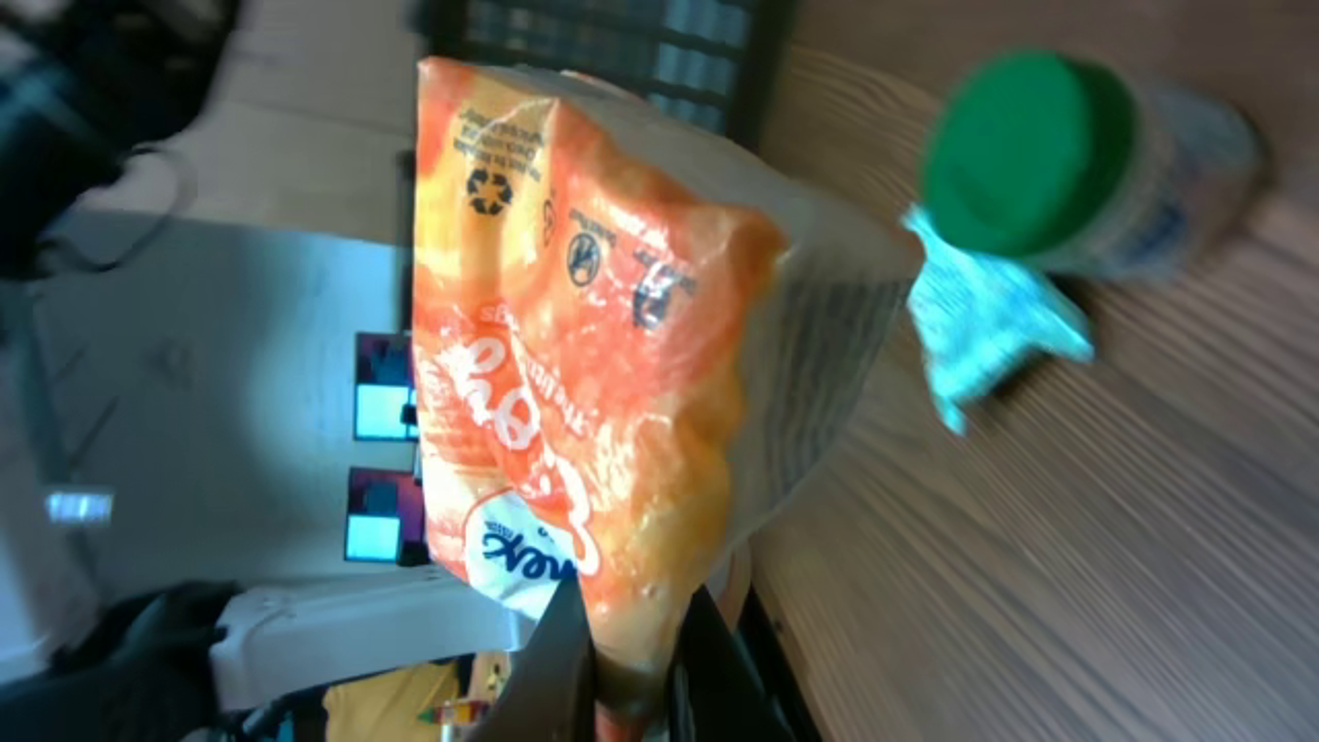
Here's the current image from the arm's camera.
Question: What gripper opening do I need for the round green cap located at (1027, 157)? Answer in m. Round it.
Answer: 0.06m

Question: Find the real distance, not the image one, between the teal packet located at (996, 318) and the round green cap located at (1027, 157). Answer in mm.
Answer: 89mm

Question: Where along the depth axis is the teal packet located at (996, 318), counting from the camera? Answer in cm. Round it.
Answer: 28cm

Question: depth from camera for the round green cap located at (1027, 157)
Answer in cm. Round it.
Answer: 21cm

